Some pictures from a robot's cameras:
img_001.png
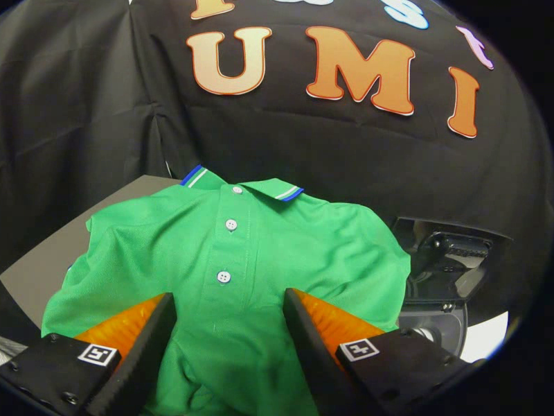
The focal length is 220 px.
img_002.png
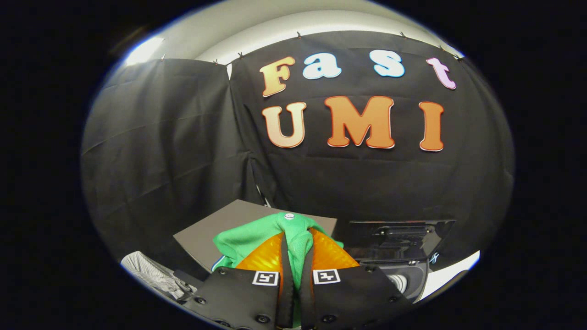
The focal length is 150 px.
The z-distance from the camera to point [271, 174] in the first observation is 84.4 centimetres.
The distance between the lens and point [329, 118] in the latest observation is 75.8 centimetres.
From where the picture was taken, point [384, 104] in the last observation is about 60.3 centimetres away.
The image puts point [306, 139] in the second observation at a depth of 85.9 centimetres.
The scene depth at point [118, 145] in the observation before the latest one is 62.2 centimetres.
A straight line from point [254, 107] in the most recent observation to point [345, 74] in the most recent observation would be 65.8 centimetres long.
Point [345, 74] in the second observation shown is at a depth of 63.0 centimetres.
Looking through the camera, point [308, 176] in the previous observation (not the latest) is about 81.9 centimetres away.
